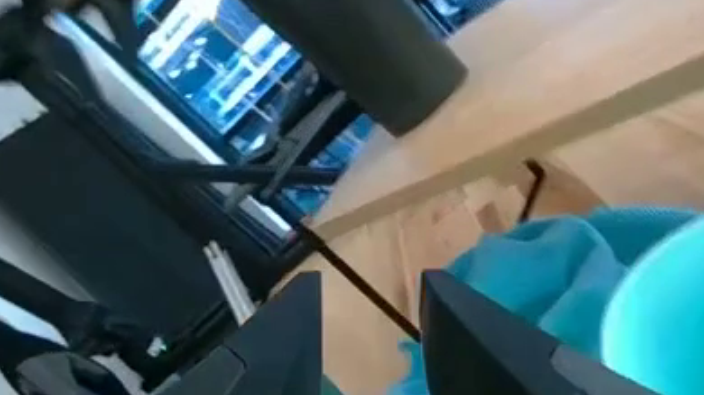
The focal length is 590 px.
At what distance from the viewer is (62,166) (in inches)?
115.89

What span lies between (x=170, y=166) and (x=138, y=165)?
43 mm

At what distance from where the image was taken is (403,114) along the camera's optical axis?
0.349 m

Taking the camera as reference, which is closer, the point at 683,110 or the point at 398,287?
the point at 683,110

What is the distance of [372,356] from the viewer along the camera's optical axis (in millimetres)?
498

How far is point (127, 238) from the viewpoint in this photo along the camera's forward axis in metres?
3.012

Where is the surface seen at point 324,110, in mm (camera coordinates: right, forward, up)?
(-60, 1223, 181)

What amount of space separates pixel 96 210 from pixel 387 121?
2.953 metres

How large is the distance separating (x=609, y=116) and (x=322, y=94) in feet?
3.735

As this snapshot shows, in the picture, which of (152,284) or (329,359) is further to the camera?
(152,284)

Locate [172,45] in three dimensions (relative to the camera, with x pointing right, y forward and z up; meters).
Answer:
(-1.109, 3.538, 0.935)

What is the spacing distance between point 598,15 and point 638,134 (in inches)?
8.93

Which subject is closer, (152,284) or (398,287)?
(398,287)

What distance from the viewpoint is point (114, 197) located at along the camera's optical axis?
9.842 ft

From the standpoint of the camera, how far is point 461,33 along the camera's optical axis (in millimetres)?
439

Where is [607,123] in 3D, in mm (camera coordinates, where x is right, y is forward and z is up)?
(91, 214, 27)

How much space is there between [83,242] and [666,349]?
123.51 inches

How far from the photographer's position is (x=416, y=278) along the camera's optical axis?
1.810 feet

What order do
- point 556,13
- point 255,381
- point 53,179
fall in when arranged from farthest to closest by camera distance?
point 53,179 → point 556,13 → point 255,381

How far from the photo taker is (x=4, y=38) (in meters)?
0.401

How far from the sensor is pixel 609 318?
214 millimetres

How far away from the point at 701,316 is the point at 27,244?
126.72 inches

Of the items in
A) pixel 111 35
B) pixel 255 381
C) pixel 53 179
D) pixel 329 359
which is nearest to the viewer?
pixel 255 381
